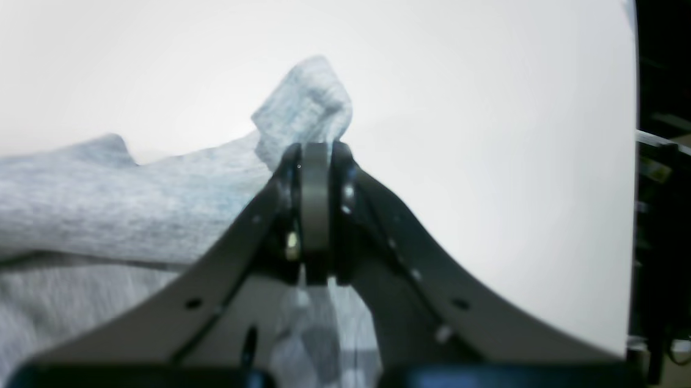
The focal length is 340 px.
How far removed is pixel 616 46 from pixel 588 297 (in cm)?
25.7

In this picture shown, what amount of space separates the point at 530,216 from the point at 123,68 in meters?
0.349

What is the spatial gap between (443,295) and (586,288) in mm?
326

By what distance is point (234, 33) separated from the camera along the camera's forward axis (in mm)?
257

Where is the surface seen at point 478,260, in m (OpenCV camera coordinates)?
(0.113, 0.057, 0.285)

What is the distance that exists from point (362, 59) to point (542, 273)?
244 mm

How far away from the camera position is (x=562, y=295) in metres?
0.300

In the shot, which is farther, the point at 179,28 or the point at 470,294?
the point at 179,28

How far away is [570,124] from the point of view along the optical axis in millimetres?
319

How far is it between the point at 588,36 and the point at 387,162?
258mm

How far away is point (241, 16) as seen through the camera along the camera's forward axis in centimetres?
26.0

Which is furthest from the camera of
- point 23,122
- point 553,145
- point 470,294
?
point 553,145

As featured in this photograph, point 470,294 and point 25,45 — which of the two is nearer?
point 470,294

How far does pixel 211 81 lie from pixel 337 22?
11.4 centimetres

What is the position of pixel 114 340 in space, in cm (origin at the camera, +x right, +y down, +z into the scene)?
(-3.5, 2.2, 5.1)

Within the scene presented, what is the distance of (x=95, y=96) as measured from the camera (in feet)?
0.757

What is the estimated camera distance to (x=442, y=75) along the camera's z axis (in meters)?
0.294

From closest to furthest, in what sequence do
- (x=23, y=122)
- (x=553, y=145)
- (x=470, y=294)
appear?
(x=470, y=294) → (x=23, y=122) → (x=553, y=145)

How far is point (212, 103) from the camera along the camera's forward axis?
0.248 meters

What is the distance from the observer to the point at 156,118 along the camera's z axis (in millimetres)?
239

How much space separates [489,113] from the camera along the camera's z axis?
0.301m

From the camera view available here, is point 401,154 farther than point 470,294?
Yes

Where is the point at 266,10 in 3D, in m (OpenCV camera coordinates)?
(-0.063, -0.147, 0.264)
